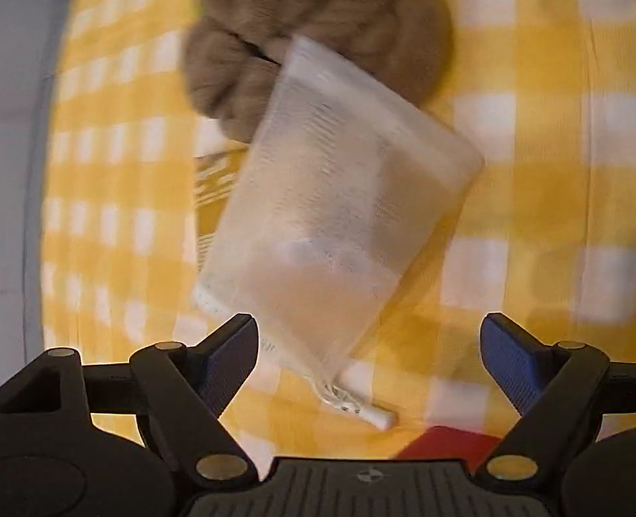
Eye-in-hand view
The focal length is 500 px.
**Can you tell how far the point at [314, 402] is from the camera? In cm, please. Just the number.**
24.6

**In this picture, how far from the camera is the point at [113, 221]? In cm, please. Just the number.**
34.8

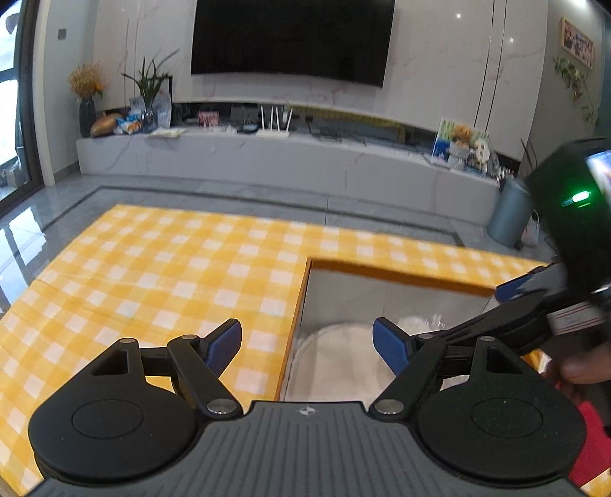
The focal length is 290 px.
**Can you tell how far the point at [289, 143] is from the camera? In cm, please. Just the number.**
150.8

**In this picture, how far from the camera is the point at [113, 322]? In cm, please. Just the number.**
30.3

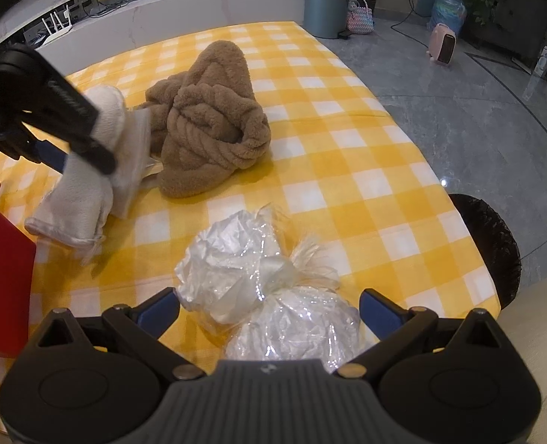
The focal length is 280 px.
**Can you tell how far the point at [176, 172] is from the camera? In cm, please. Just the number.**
21.0

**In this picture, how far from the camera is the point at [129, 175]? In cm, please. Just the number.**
19.1

